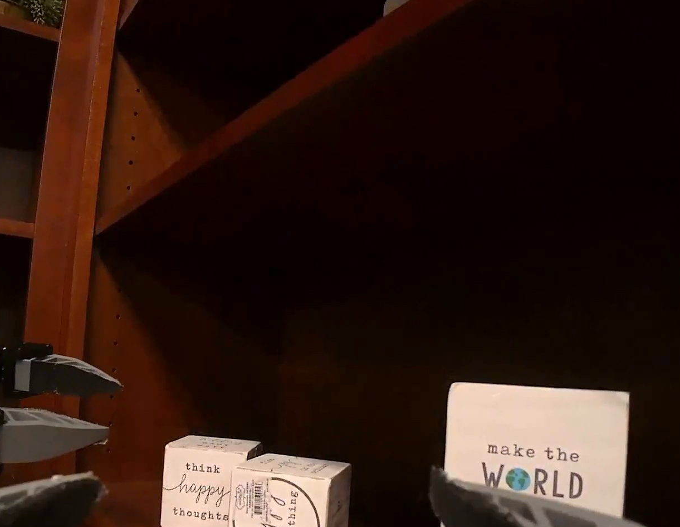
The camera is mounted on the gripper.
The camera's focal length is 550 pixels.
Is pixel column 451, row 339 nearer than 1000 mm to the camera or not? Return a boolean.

true

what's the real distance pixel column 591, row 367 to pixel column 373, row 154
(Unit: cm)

24.2 cm

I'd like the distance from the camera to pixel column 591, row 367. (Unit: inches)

16.8 in

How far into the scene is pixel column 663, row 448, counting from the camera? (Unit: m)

0.371 m

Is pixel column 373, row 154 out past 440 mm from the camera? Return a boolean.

false

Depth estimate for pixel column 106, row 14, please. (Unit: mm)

647 mm

